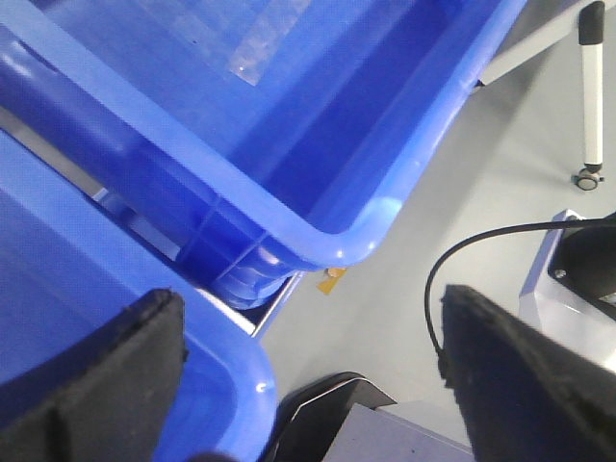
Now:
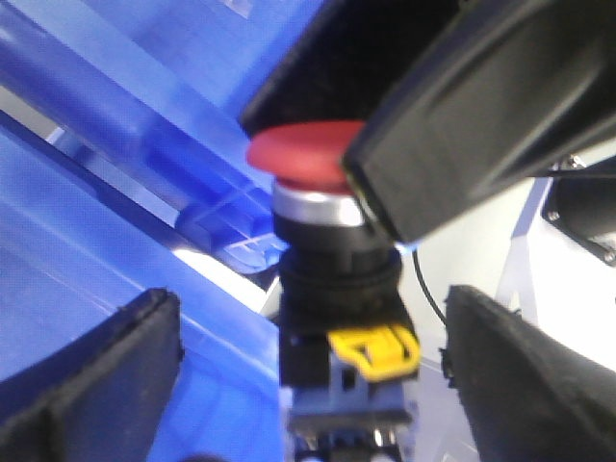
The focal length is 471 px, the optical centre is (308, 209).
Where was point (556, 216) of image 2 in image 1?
[563, 274]
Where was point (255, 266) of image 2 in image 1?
[247, 299]
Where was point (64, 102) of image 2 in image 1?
[69, 127]
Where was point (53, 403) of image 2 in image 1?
on the gripper
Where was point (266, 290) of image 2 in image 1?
[256, 323]
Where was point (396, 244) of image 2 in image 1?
moved
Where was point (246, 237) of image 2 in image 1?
[230, 261]
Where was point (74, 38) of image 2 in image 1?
[76, 73]
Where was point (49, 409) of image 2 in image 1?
on the gripper
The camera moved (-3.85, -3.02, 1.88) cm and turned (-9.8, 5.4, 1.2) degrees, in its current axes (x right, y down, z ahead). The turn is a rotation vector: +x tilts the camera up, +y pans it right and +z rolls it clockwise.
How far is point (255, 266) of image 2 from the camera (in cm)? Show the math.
Same point in image 1: (247, 299)
Lens distortion: small
With the camera's turn undone = (247, 299) rotated by (9.8, -5.4, -1.2) degrees = (204, 220)
Shift in x = 204 - 255 = -51 px
Pixels from centre = 204 - 308 = -104 px
Depth = (focal length * move right - pixels from centre * move ahead) / shift = (471 * (-3.85) - (-104) * 1.88) / (-51) = (-1813.35 - (-195.52)) / (-51) = -1617.83 / (-51) = 31.7 cm
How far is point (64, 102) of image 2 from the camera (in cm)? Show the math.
Same point in image 1: (69, 127)
Lens distortion: small
With the camera's turn undone = (69, 127) rotated by (9.8, -5.4, -1.2) degrees = (-6, 39)
Shift in x = -6 - 64 = -70 px
Pixels from centre = -6 - 308 = -314 px
Depth = (focal length * move right - pixels from centre * move ahead) / shift = (471 * (-3.85) - (-314) * 1.88) / (-70) = (-1813.35 - (-590.32)) / (-70) = -1223.03 / (-70) = 17.5 cm
